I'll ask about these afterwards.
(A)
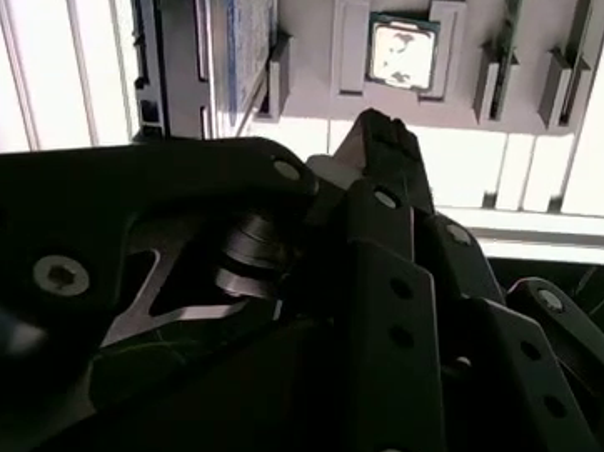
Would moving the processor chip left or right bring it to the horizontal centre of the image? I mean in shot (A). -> Left.
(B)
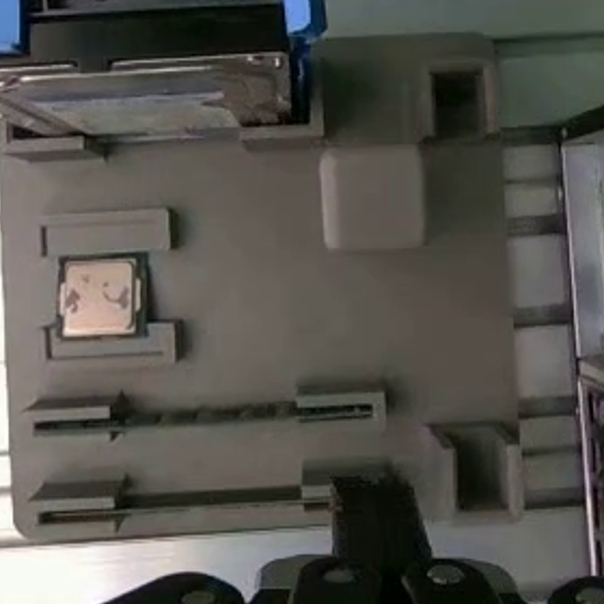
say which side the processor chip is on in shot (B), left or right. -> Left.
